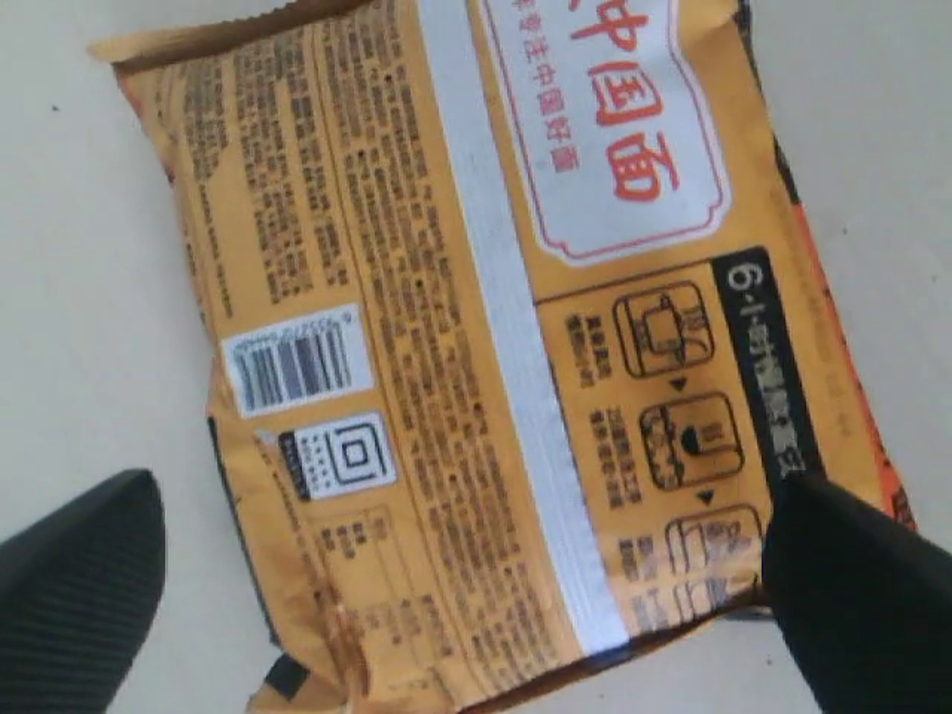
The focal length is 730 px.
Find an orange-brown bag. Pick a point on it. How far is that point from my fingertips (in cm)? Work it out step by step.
Where the fingertips would meet: at (469, 519), depth ≈ 12.0 cm
Orange-brown bag: at (493, 342), depth ≈ 13.4 cm
Ahead = object depth − fingertip depth = 13.4 − 12.0 = 1.4 cm
Right of the fingertips ≈ 0.4 cm
Down from the fingertips ≈ -2.9 cm
Straight-line distance = √(ahead² + right² + down²) = √(1.4² + 0.4² + (-2.9)²) = 3.2 cm
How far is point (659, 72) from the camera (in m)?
0.14
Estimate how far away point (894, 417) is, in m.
0.17
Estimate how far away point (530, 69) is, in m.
0.14
